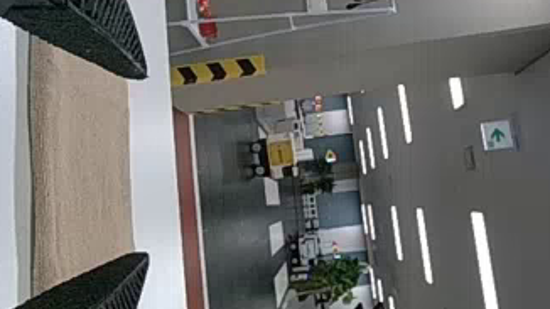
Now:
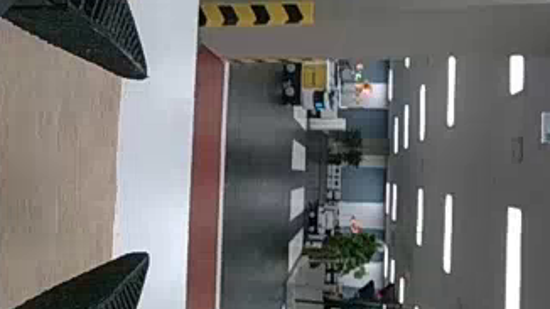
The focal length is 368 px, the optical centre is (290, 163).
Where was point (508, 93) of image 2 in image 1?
[452, 108]
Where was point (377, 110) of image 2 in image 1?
[341, 136]
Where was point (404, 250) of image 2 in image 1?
[387, 268]
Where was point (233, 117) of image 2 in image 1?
[203, 164]
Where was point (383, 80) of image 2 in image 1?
[343, 106]
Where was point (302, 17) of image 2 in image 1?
[255, 69]
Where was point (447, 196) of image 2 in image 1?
[418, 210]
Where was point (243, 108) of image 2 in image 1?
[212, 155]
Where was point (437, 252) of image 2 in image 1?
[418, 265]
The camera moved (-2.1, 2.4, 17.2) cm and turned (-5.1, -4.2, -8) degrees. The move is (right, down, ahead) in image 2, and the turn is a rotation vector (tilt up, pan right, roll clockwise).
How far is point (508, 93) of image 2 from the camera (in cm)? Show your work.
In image 1: (452, 108)
Lens distortion: small
With the camera's turn undone = (452, 108) rotated by (5.1, 4.2, 8) degrees = (497, 98)
Shift in x = 497 - 508 = -11 px
Pixels from centre = 497 - 290 = 207 px
Depth = (focal length * move right - pixels from centre * move ahead) / shift = (368 * (-2.1) - 207 * 17.2) / (-11) = (-772.8 - 3560.4) / (-11) = -4333.2 / (-11) = 393.9 cm
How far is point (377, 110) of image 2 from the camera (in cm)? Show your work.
In image 1: (341, 136)
Lens distortion: small
With the camera's turn undone = (341, 136) rotated by (5.1, 4.2, 8) degrees = (375, 112)
Shift in x = 375 - 377 = -2 px, too small to triangulate
Depth by eye: about 1246.6 cm
